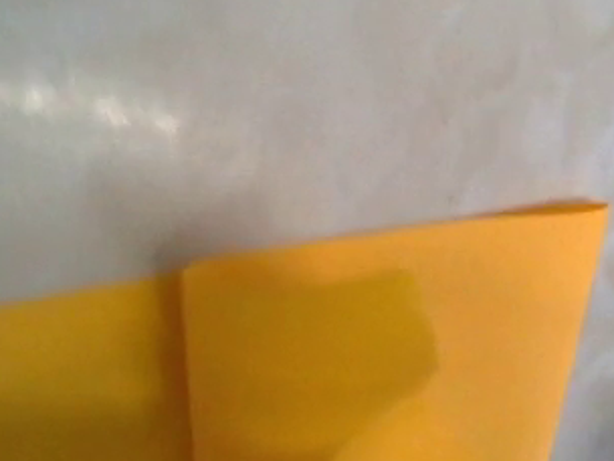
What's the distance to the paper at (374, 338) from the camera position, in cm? About 9.1 centimetres from the camera.
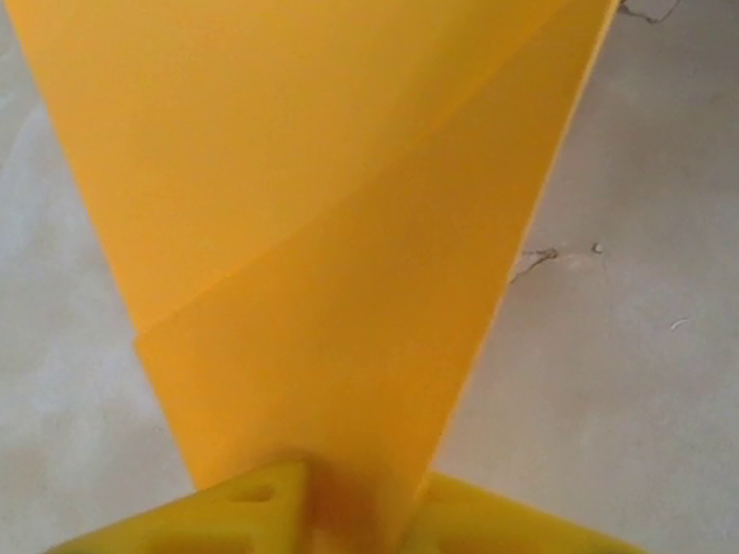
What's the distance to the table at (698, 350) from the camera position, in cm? About 10.7 centimetres from the camera.
